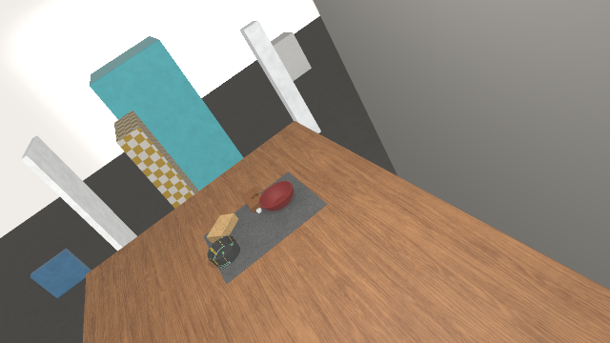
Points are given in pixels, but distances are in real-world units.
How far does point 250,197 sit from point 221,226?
About 11.7 centimeters
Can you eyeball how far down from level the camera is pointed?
About 30°
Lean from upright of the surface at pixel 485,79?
About 0°
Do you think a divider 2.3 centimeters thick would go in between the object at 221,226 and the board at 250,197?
Yes
